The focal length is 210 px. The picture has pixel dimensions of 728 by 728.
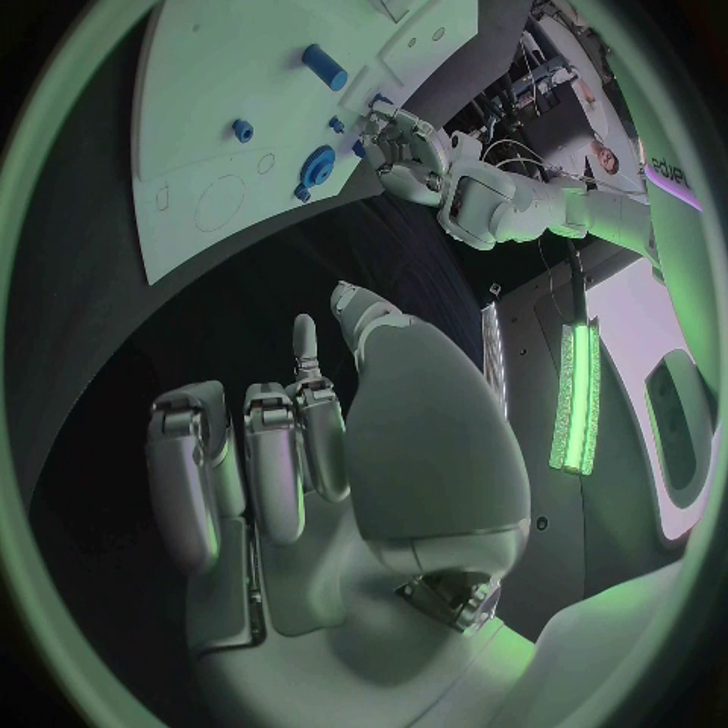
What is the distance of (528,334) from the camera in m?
1.79

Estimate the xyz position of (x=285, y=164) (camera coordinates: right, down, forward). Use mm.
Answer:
(-91, -200, 202)

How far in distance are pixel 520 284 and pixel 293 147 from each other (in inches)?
129.35

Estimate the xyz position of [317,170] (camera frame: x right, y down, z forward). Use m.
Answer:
(-0.058, -0.223, 0.243)

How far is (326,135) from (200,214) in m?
0.18

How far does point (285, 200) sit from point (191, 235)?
0.16 meters

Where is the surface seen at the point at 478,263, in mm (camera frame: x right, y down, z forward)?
(1654, -1109, 2407)

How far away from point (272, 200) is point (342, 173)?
17.2 centimetres

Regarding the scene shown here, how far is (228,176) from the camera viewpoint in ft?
0.48

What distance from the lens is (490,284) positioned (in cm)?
246.0

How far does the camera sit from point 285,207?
284 mm

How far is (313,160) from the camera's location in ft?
0.74

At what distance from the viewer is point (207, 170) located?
120 millimetres

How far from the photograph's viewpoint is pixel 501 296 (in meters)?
2.48

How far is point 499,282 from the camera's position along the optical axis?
2.41m

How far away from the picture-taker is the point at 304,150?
8.08 inches

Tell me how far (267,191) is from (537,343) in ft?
7.95
